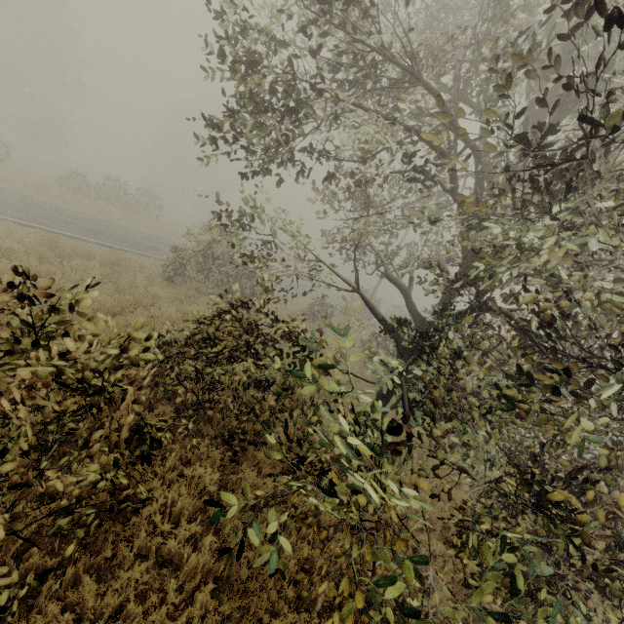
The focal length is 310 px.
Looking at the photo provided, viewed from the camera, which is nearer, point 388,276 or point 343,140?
point 343,140

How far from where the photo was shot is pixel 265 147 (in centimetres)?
562

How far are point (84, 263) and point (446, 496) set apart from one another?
44.6 ft

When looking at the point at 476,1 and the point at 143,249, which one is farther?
the point at 143,249

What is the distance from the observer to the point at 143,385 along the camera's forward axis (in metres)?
2.31

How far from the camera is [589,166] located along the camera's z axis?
245 cm

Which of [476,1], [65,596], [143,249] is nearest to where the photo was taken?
[65,596]

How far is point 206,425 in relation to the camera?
6117mm

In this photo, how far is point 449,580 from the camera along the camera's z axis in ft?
17.4

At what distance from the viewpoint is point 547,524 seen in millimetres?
3375

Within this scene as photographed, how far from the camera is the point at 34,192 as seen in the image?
19.1m

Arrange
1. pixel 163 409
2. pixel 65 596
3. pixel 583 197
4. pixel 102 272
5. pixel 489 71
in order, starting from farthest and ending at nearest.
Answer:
1. pixel 102 272
2. pixel 163 409
3. pixel 65 596
4. pixel 489 71
5. pixel 583 197

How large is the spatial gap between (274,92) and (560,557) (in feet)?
25.3

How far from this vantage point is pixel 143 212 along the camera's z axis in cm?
2973

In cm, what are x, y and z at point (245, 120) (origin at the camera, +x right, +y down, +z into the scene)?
(-104, -299, 488)

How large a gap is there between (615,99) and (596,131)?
313 mm

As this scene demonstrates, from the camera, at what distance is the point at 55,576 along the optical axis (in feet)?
10.5

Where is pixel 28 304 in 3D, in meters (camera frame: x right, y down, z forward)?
(-2.34, -0.06, 2.57)

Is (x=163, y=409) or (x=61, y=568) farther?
(x=163, y=409)
